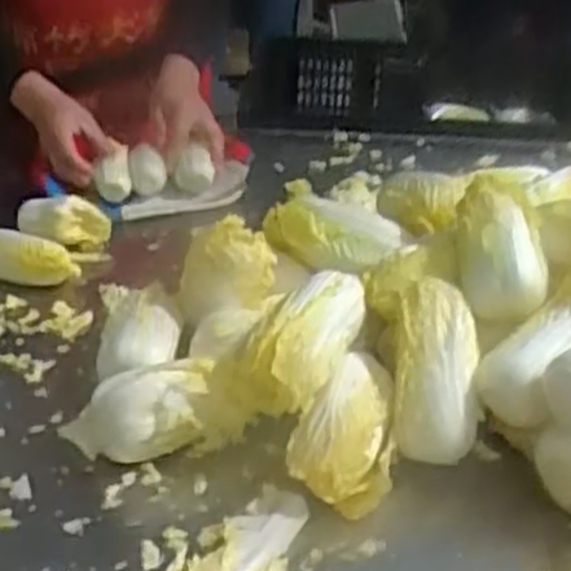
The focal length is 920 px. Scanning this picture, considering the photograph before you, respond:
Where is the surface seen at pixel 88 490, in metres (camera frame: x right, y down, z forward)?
(-0.157, 0.164, 0.726)

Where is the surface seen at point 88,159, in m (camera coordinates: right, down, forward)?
(-0.255, -0.162, 1.189)

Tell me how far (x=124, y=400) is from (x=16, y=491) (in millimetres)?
111

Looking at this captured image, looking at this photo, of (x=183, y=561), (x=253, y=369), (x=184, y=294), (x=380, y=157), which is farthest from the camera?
(x=380, y=157)

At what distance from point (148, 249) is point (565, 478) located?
575 millimetres

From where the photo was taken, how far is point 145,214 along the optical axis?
116.1 cm

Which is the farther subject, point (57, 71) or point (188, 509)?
point (57, 71)

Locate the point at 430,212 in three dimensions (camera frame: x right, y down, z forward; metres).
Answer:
(0.140, -0.070, 0.893)

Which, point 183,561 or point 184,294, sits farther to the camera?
point 184,294

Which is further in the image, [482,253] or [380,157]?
[380,157]

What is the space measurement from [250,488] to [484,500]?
0.224 meters

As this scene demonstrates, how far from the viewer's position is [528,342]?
73.7 centimetres

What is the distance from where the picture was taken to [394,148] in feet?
4.468

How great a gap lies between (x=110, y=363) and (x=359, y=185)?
498 millimetres

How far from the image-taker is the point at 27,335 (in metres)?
0.914

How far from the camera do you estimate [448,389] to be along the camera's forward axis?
0.729 m

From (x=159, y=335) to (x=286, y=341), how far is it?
0.179 meters

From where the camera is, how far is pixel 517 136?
1.348 meters

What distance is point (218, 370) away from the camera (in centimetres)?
76.6

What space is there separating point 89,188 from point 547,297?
0.626 metres

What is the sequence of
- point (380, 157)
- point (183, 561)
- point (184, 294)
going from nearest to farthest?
1. point (183, 561)
2. point (184, 294)
3. point (380, 157)

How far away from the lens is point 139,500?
72.3cm

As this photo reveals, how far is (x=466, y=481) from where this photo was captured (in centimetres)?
81.1
